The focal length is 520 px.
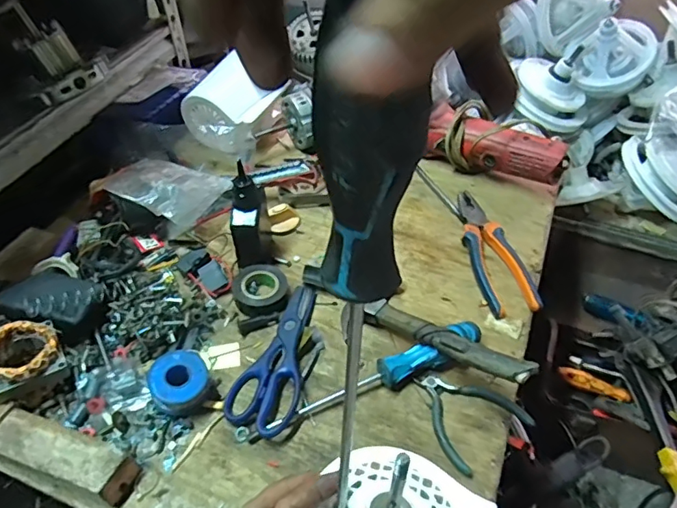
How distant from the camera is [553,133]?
2.930ft

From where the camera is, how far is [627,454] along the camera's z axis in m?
0.738

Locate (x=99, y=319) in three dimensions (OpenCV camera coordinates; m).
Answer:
(-0.260, 0.072, 0.563)

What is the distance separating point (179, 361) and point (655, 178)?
744mm

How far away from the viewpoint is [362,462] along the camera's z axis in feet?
1.146

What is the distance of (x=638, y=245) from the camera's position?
0.833 m

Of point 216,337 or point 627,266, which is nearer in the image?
point 216,337

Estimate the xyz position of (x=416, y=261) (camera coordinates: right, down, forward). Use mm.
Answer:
(95, 9, 625)

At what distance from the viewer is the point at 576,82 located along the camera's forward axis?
900mm

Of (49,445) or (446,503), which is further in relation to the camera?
(49,445)

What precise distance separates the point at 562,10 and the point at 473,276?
608 millimetres

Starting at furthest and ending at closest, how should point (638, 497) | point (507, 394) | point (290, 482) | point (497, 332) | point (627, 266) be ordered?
1. point (627, 266)
2. point (638, 497)
3. point (497, 332)
4. point (507, 394)
5. point (290, 482)

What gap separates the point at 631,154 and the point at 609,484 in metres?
0.506

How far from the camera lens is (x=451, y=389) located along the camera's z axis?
0.508 meters

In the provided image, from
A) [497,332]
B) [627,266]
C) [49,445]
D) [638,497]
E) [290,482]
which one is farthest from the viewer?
[627,266]

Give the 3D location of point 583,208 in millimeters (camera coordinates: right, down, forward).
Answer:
(410, -77, 867)

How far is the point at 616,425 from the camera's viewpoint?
28.98 inches

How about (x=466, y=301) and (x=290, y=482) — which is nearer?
(x=290, y=482)

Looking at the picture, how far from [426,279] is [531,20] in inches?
24.37

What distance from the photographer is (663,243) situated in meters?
0.827

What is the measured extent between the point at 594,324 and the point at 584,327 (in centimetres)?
1.6

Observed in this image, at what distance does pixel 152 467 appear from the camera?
18.44 inches

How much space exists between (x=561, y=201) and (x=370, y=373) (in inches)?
20.17
